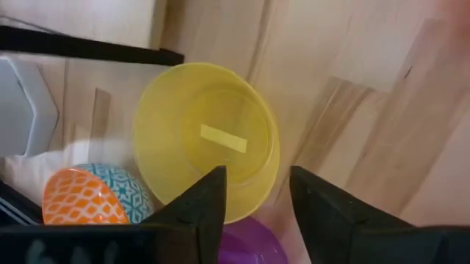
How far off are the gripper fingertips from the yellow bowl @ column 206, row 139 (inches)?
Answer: Approx. 4.7 in
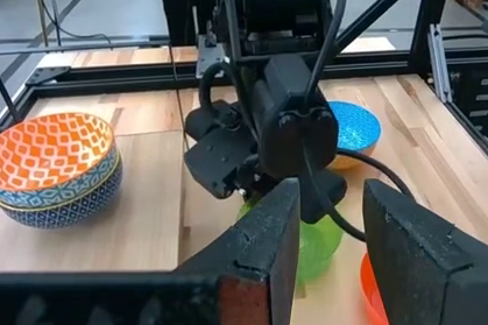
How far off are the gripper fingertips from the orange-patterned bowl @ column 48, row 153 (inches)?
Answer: Approx. 15.6 in
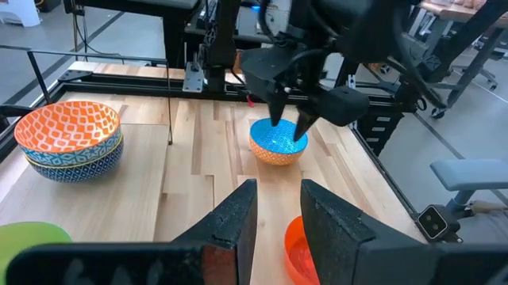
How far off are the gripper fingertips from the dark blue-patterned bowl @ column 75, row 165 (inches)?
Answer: Approx. 13.1 in
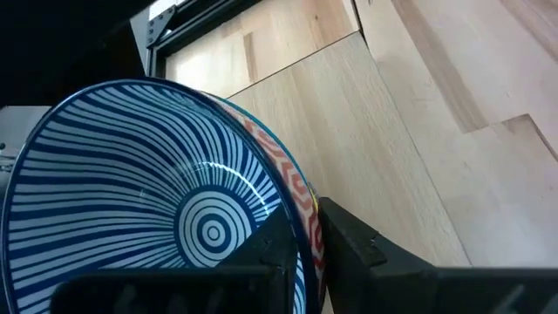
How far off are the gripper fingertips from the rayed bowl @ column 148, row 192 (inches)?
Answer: Approx. 3.5 in
